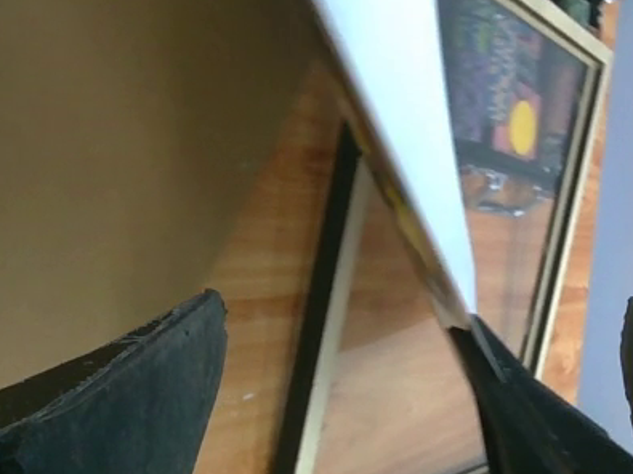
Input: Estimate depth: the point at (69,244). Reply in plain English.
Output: I'd say 13.2 in.
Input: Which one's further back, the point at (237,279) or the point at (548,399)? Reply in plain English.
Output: It's the point at (237,279).
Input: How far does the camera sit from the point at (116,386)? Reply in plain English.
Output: The depth is 4.0 in.
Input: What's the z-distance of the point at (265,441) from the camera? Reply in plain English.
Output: Depth: 17.7 in.
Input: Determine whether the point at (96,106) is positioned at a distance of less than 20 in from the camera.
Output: Yep.
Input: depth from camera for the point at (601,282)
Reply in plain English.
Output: About 35.6 in.
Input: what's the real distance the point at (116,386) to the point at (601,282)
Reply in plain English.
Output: ~35.7 in
